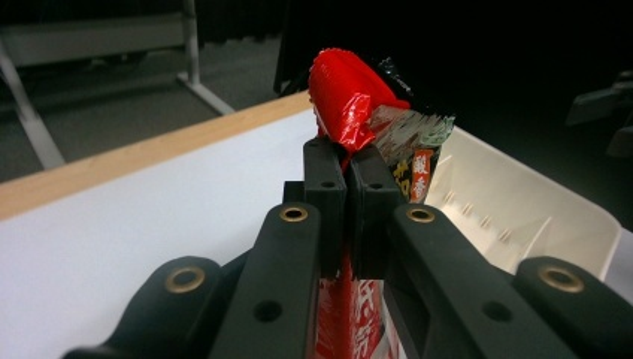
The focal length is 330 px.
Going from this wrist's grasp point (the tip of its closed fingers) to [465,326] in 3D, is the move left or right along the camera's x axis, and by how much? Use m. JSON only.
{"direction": "right", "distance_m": 0.016}

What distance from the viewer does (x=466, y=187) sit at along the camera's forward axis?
393 millimetres

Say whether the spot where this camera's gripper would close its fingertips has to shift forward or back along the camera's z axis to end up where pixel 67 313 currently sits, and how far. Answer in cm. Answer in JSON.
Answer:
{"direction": "forward", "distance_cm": 13.6}

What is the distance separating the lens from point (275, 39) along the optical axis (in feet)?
8.615

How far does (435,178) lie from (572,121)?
154mm

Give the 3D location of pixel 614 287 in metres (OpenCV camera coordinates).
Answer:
(0.335, 0.121, 0.362)

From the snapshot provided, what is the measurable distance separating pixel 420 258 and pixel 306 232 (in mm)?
23

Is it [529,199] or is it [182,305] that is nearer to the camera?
[182,305]

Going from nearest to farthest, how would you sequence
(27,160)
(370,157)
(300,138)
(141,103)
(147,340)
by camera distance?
(147,340) → (370,157) → (300,138) → (27,160) → (141,103)

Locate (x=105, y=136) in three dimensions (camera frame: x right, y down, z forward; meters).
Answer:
(-0.919, -0.188, 1.402)

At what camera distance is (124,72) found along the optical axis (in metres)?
1.845

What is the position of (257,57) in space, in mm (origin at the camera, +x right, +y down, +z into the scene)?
(-415, -864, 2285)

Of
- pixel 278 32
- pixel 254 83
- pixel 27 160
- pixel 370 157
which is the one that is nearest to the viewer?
pixel 370 157

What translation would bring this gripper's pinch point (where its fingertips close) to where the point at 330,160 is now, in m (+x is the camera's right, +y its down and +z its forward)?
(0.000, -0.001, -0.011)

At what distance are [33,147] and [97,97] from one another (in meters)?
0.435

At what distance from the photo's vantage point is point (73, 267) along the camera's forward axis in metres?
0.271

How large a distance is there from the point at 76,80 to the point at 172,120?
0.618 meters

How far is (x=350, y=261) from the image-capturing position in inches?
3.60

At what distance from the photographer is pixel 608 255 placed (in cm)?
26.0

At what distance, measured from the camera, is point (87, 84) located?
66.13 inches

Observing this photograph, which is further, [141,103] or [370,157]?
[141,103]

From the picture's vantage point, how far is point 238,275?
0.220 ft

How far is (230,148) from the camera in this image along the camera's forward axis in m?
0.429

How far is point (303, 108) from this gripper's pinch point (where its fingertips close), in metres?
0.476

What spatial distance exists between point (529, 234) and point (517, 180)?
0.194 ft

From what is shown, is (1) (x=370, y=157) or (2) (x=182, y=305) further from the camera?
(1) (x=370, y=157)

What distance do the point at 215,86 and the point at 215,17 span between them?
0.647m
